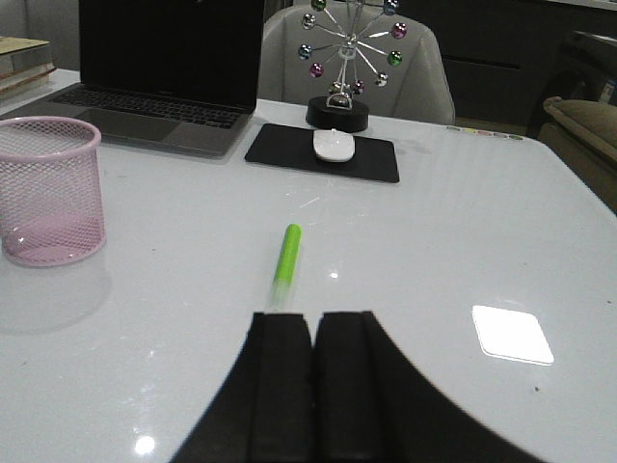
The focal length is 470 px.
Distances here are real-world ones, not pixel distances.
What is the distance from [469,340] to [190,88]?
2.011ft

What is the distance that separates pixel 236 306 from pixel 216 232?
0.111 metres

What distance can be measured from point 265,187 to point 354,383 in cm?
48.2

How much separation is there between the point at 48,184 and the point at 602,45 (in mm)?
1976

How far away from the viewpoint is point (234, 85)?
0.785 m

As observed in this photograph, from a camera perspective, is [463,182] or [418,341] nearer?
[418,341]

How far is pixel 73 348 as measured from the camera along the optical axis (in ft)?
1.055

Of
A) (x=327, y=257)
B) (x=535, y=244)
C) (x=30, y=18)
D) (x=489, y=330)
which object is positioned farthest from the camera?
(x=30, y=18)

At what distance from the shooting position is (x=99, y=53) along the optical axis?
787 mm

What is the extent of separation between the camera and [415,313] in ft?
1.295

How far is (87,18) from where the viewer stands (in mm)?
771

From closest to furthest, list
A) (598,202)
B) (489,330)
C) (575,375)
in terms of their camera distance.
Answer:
(575,375) → (489,330) → (598,202)

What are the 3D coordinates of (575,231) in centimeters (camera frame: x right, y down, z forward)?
(31.4, 1.4, 55.8)

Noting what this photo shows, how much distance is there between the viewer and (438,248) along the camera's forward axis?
1.607 feet

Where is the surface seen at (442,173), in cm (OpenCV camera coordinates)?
(19.2, -6.6, 67.0)

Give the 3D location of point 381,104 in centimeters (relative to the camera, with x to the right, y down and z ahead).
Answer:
(16.0, -24.4, 100.4)

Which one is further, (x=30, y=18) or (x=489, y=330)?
(x=30, y=18)

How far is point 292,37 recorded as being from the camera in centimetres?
100.8

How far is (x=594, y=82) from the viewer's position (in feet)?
5.647

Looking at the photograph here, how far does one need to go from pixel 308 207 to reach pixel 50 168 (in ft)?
0.866

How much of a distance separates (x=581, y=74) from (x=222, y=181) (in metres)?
1.776

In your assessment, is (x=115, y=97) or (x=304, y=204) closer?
(x=304, y=204)

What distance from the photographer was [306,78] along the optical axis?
1024 millimetres
